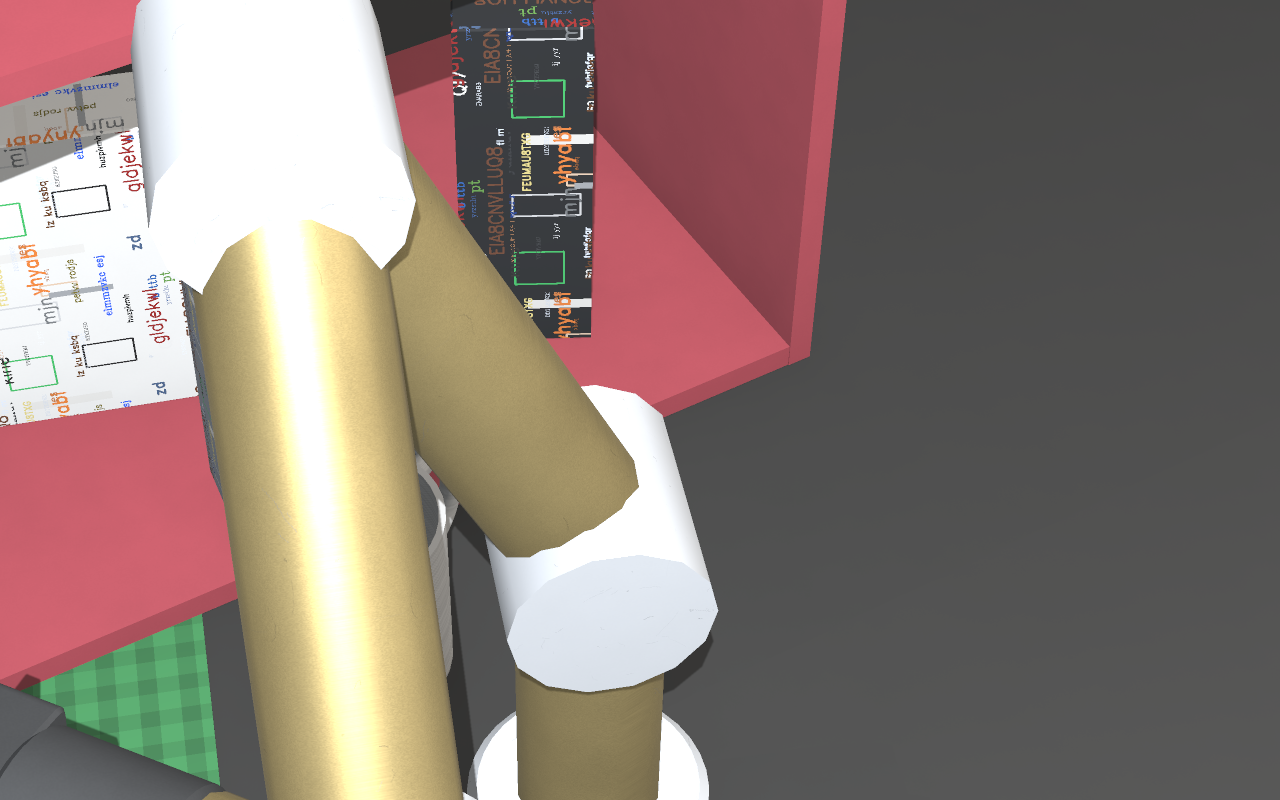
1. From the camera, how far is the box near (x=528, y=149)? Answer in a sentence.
The box near (x=528, y=149) sits about 44.4 in away.
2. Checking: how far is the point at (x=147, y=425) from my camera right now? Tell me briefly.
Somewhere near 46.1 in.
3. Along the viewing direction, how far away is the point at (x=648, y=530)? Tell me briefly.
About 33.8 in from the camera.
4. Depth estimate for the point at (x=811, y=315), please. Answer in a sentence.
It's about 47.6 in away.
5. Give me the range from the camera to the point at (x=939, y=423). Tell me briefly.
Roughly 47.3 in.
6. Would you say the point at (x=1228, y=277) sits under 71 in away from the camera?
Yes.
